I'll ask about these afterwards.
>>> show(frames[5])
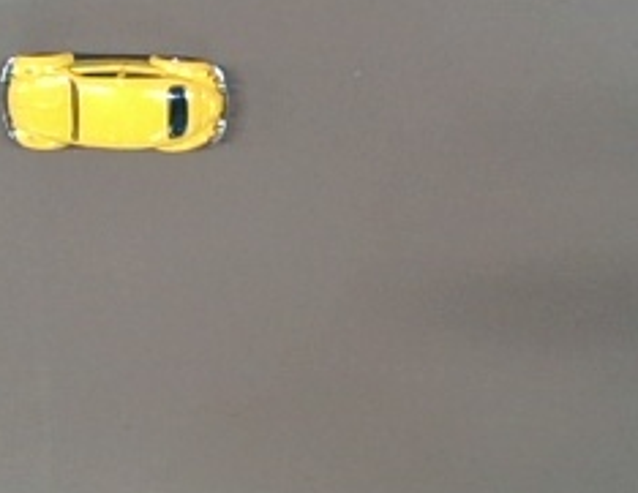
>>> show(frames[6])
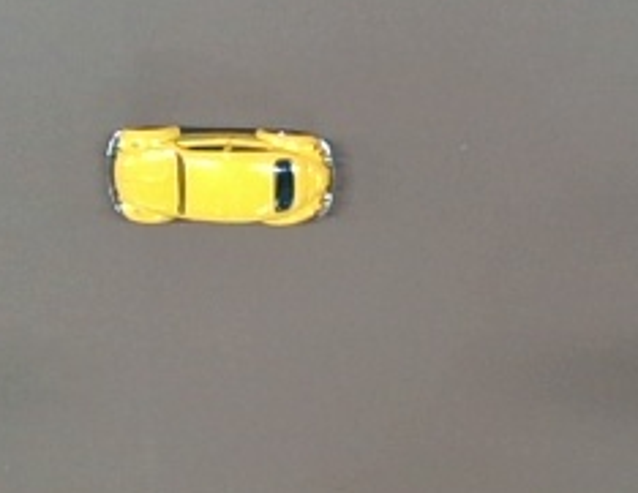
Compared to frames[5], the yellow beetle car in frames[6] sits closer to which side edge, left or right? right
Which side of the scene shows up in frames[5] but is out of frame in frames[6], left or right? right
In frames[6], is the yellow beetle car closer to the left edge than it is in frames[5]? no
